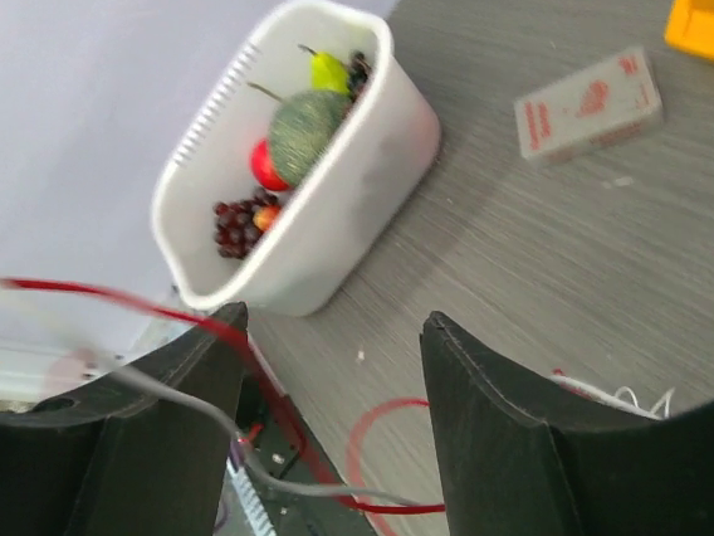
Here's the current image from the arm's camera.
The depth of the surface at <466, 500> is 9.8 centimetres.
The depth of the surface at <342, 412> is 51.9 centimetres.
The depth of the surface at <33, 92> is 57.2 centimetres.
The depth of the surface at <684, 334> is 35.2 centimetres.
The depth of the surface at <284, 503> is 52.4 centimetres.
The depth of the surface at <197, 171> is 64.7 centimetres.
